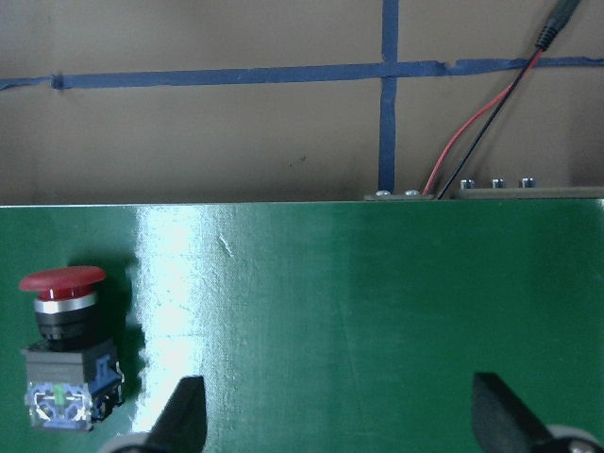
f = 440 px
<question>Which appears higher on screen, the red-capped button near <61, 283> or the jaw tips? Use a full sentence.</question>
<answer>The red-capped button near <61, 283> is higher in the image.</answer>
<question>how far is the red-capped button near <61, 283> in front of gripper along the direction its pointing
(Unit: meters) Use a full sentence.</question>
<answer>To be level with the red-capped button near <61, 283>, the gripper must still advance 0.065 meters.</answer>
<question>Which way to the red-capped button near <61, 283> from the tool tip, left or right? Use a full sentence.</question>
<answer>Horizontally, the red-capped button near <61, 283> is offset from the gripper to the left.</answer>
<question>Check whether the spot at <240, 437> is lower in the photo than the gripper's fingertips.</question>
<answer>Yes.</answer>
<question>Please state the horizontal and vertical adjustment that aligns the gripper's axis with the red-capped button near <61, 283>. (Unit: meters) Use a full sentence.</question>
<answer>The in-plane displacement from the gripper axis to the red-capped button near <61, 283> amounts to 0.135 meters to the left and 0.021 meters up.</answer>
